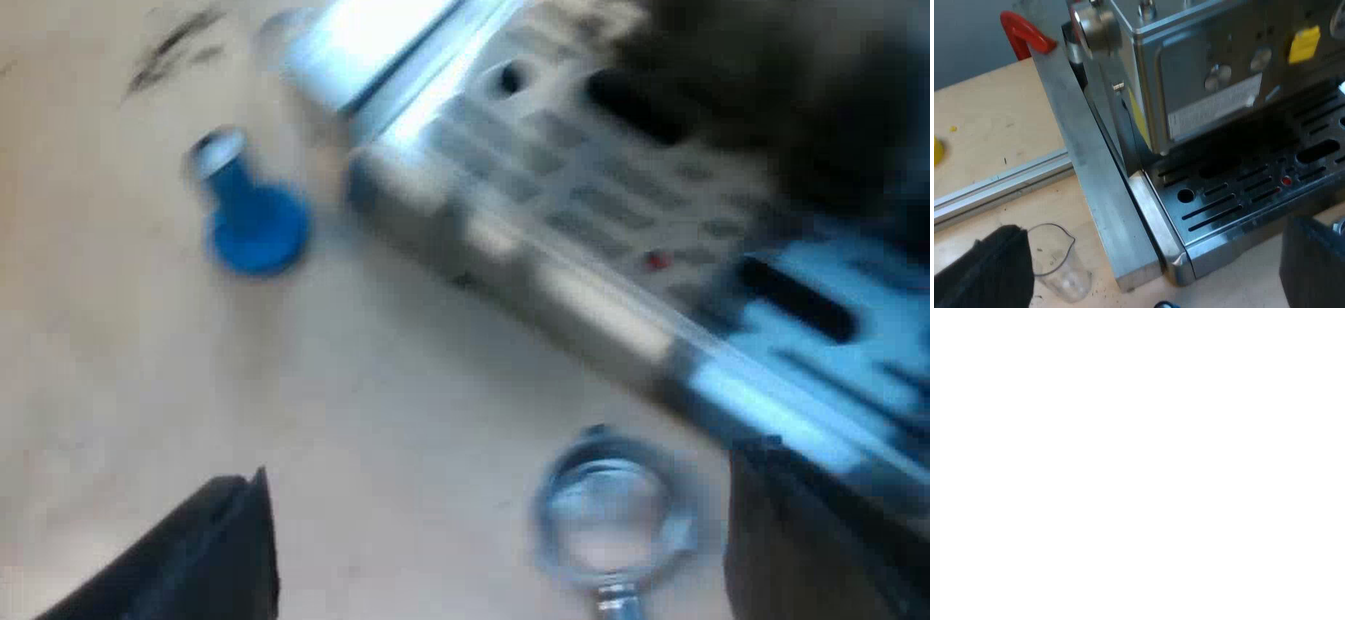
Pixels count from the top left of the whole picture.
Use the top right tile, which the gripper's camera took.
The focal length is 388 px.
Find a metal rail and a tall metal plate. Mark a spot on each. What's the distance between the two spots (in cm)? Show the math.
Metal rail: at (998, 186), depth ≈ 51.7 cm
Tall metal plate: at (1094, 173), depth ≈ 48.5 cm
Gap across the image ≈ 13.2 cm
Depth gap = 51.7 - 48.5 = 3.2 cm
Distance = √(gap across the image² + depth gap²) = √(13.2² + 3.2²) = 13.6 cm
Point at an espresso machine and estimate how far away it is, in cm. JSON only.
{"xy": [1210, 83], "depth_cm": 24.0}
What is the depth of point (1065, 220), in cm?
51.1
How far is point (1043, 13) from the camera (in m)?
0.679
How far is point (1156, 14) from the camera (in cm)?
20.0
